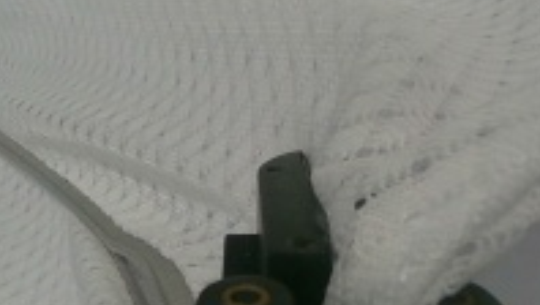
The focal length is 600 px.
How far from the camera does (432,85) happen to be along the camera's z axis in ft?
0.422

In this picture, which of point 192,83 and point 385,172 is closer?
point 385,172

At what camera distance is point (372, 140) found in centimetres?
11.2

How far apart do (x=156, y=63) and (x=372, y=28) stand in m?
0.077

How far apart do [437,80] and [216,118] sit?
0.233 ft

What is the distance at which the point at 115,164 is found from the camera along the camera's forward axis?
191 millimetres

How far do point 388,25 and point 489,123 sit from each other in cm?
7.4

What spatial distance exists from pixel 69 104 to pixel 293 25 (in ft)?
0.301

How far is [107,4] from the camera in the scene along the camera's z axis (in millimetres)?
233

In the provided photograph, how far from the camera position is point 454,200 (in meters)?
0.084

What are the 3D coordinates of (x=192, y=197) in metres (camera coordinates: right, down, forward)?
(-0.022, 0.013, 0.169)

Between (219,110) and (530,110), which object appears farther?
(219,110)

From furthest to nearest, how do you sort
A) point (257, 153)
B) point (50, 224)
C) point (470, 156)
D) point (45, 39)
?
1. point (45, 39)
2. point (50, 224)
3. point (257, 153)
4. point (470, 156)

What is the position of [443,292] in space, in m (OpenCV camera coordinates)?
(0.022, 0.018, 0.074)

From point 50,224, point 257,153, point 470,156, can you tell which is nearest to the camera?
point 470,156

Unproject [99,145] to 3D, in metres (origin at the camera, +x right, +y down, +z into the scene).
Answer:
(-0.057, -0.002, 0.198)

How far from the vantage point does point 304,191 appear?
0.095 meters

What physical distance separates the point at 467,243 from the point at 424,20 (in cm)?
9.8

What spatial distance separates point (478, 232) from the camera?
8.1cm

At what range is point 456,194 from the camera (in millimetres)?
85

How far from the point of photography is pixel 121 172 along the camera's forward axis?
18.9cm

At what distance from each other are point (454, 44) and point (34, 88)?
165 millimetres
